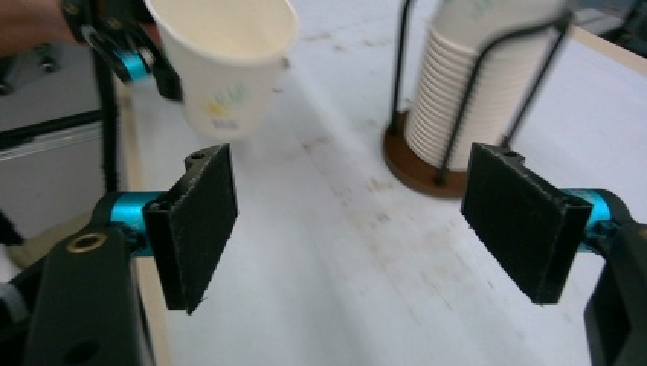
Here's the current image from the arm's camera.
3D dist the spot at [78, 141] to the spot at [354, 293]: 142.8 cm
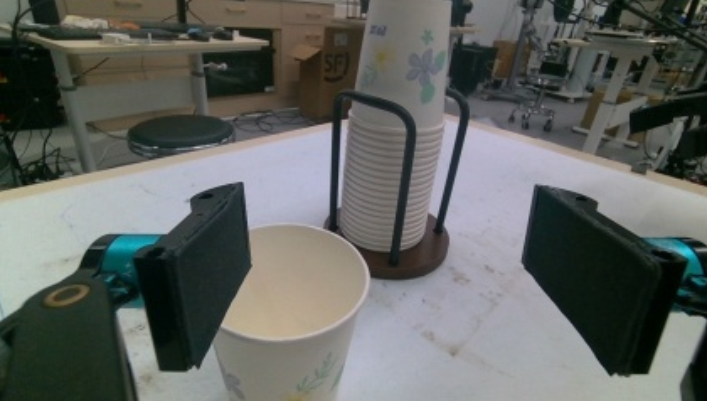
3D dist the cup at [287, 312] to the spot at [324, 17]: 304.4 cm
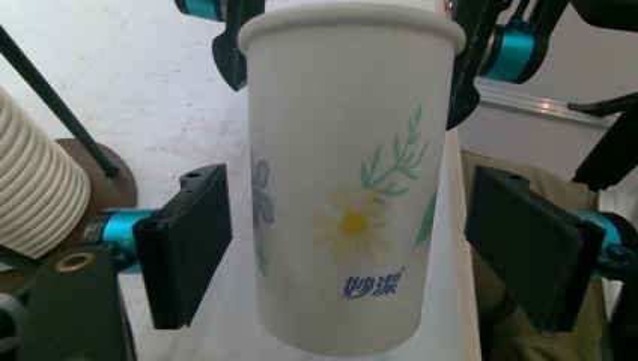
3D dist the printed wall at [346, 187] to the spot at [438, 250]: 14.2 cm
